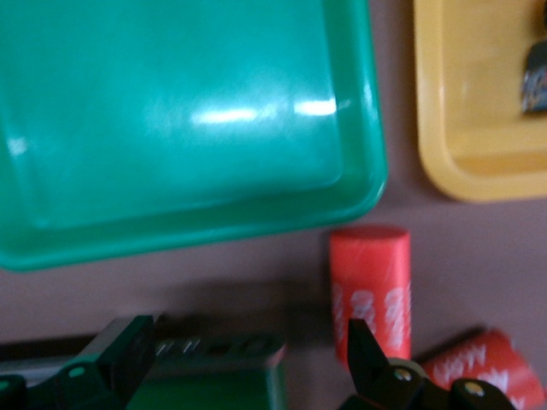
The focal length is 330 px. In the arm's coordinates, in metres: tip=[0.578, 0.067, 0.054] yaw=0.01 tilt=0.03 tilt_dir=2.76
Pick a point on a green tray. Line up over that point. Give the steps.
Green tray: at (166, 124)
Where the gripper would land: (261, 284)
Offset right in the picture ~ -0.058 m
Offset up in the picture ~ 0.108 m
Picture right, in the arm's axes = (cos(yaw), sin(yaw)) = (cos(0.01), sin(0.01)) = (1.000, 0.010)
Picture up, in the arm's axes = (-sin(yaw), cos(yaw)) = (-0.010, 1.000)
Move = offset right * picture right + offset up * picture up = -0.058 * (1.000, 0.010) + 0.108 * (-0.010, 1.000) = (-0.059, 0.107) m
Goal = tip + move = (0.578, 0.067) + (-0.059, 0.107) = (0.519, 0.174) m
Length of the move = sqrt((-0.059)**2 + 0.107**2) = 0.122 m
Lined up before the move (within 0.02 m)? 0.122 >= 0.02, so no
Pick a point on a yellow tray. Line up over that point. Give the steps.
Yellow tray: at (483, 149)
Where the gripper would land: (261, 284)
Offset right in the picture ~ 0.143 m
Offset up in the picture ~ 0.089 m
Picture right, in the arm's axes = (cos(yaw), sin(yaw)) = (cos(0.01), sin(0.01)) = (1.000, 0.010)
Picture up, in the arm's axes = (-sin(yaw), cos(yaw)) = (-0.010, 1.000)
Move = offset right * picture right + offset up * picture up = 0.143 * (1.000, 0.010) + 0.089 * (-0.010, 1.000) = (0.142, 0.090) m
Goal = tip + move = (0.578, 0.067) + (0.142, 0.090) = (0.720, 0.157) m
Length of the move = sqrt(0.142**2 + 0.090**2) = 0.168 m
Lined up before the move (within 0.02 m)? 0.168 >= 0.02, so no
